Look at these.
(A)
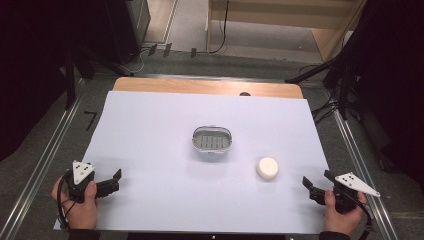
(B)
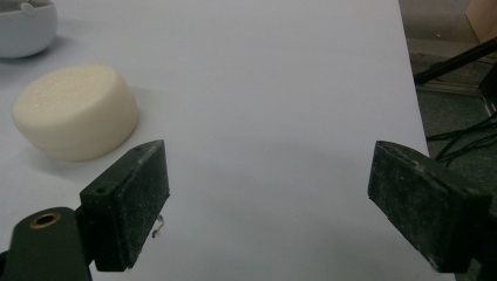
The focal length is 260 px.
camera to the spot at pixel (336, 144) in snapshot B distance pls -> Along the camera's viewing axis, the spot at pixel (336, 144) in snapshot B is 0.145 metres out.
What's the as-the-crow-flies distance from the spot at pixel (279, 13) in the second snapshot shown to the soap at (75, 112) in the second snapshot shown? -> Taking depth into account, the spot at pixel (279, 13) in the second snapshot shown and the soap at (75, 112) in the second snapshot shown are 0.217 metres apart.
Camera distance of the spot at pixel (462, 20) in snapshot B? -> From the lens, the spot at pixel (462, 20) in snapshot B is about 1.210 metres away.
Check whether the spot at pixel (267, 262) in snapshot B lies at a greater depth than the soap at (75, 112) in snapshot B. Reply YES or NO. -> NO
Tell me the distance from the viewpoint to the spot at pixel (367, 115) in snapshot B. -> Looking through the camera, the spot at pixel (367, 115) in snapshot B is about 0.158 metres away.
